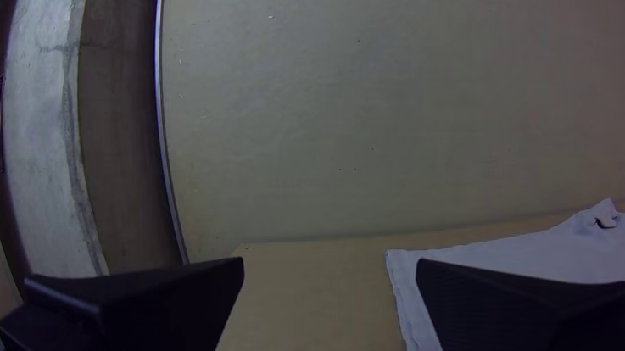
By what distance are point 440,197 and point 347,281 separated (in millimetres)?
284

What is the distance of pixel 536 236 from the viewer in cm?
39.3

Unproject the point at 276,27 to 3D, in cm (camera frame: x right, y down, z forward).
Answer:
(-7.6, -30.3, 54.3)

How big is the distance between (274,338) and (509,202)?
53.5cm

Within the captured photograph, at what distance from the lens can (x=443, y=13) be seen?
49.2cm

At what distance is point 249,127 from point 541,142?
0.629m

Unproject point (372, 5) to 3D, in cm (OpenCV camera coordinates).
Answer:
(11.5, -34.5, 51.0)

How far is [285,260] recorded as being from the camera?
476 millimetres

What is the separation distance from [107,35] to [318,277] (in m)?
0.643

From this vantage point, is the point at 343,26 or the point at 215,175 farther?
the point at 215,175

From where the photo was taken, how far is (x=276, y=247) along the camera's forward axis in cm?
54.4

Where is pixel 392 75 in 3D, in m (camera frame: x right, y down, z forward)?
(0.151, -0.194, 0.528)

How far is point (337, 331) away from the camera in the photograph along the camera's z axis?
0.931ft

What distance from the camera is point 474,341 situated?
2.41 inches

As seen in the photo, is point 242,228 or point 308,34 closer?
point 308,34

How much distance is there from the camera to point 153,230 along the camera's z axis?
60.4 centimetres

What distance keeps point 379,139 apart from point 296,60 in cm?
22.5

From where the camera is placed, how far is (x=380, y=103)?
0.540m

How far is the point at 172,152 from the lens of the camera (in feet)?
2.022

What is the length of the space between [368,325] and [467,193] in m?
0.380
